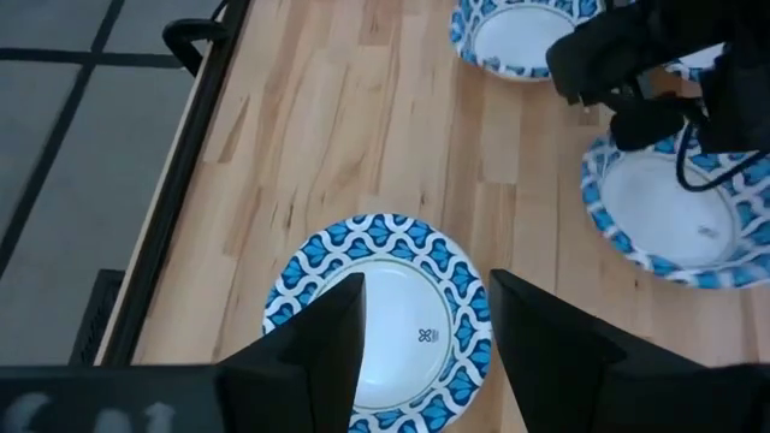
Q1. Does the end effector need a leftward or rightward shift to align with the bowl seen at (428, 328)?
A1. right

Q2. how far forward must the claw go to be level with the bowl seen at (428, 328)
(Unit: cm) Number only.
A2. 19.1

